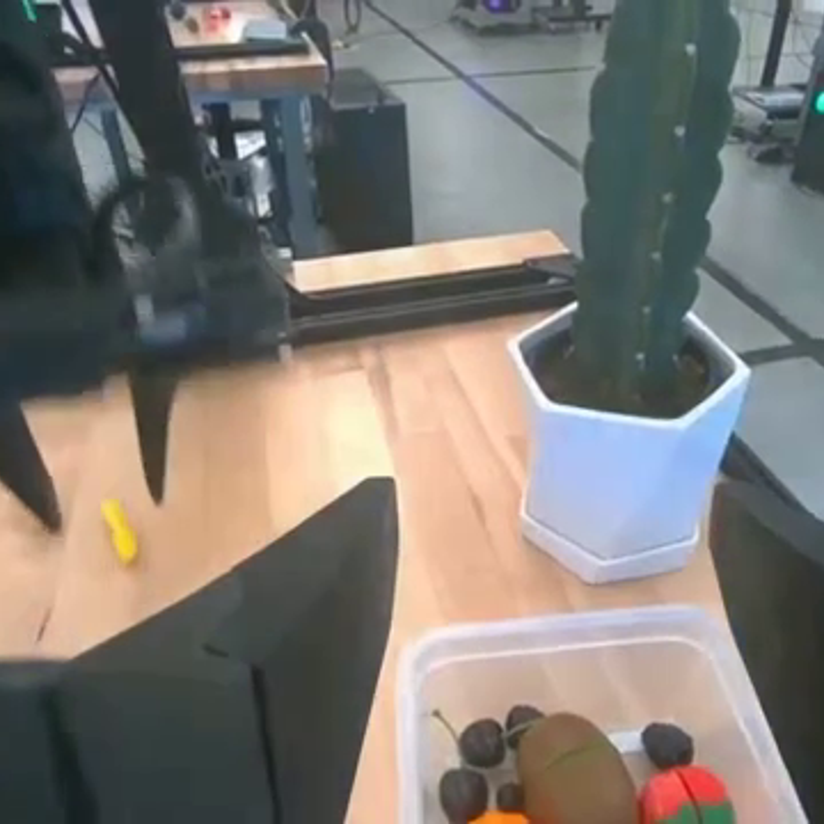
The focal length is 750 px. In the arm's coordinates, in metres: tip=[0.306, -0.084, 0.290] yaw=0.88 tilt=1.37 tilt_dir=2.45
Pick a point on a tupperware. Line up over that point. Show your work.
Tupperware: at (573, 687)
Going straight down, the gripper lands: below the image
Error right in the image ≈ 0.037 m
Error up in the image ≈ 0.177 m
Image right, in the arm's axes = (cos(yaw), sin(yaw)) = (cos(0.88), sin(0.88)) = (0.637, 0.771)
Image up, in the arm's axes = (-sin(yaw), cos(yaw)) = (-0.771, 0.637)
Move = error right · image right + error up · image up = 0.037 · (0.637, 0.771) + 0.177 · (-0.771, 0.637) = (-0.113, 0.141) m
Goal = tip + move = (0.306, -0.084) + (-0.113, 0.141) = (0.193, 0.057) m
Length of the move = √((-0.113)² + 0.141²) = 0.181 m
Lined up before moving (within 0.02 m)? 0.181 ≥ 0.02, so no
